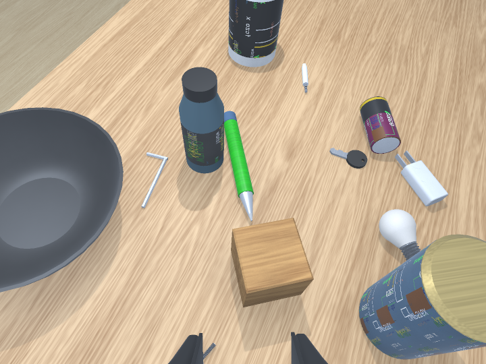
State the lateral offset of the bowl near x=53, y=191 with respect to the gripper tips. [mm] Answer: 198 mm left, approximately.
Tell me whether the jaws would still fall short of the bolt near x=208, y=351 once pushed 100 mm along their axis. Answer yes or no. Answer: Yes
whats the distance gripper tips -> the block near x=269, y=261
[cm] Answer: Roughly 18.4 cm.
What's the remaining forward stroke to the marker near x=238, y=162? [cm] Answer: Roughly 27.9 cm.
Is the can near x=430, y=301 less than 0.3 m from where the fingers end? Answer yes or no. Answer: Yes
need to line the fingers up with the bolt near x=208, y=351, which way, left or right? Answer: The bolt near x=208, y=351? left.
